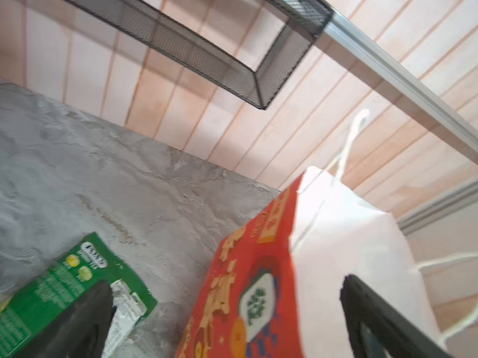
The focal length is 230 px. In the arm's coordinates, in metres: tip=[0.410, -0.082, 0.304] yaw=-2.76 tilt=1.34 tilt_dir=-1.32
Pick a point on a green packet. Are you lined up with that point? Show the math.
Green packet: at (3, 331)
Where the gripper would land if lowered vertically: below the picture
Error right in the picture ≈ -0.110 m
Error up in the picture ≈ 0.031 m
Picture right, in the arm's axes = (cos(yaw), sin(yaw)) = (cos(-2.76), sin(-2.76)) = (-0.928, -0.372)
Picture up, in the arm's axes = (-sin(yaw), cos(yaw)) = (0.372, -0.928)
Move = error right × picture right + error up × picture up = -0.110 × (-0.928, -0.372) + 0.031 × (0.372, -0.928) = (0.114, 0.012) m
Goal = tip + move = (0.410, -0.082) + (0.114, 0.012) = (0.524, -0.070) m
Length of the move = √(0.114² + 0.012²) = 0.115 m
Lined up (within 0.02 m)? 0.115 ≥ 0.02, so no
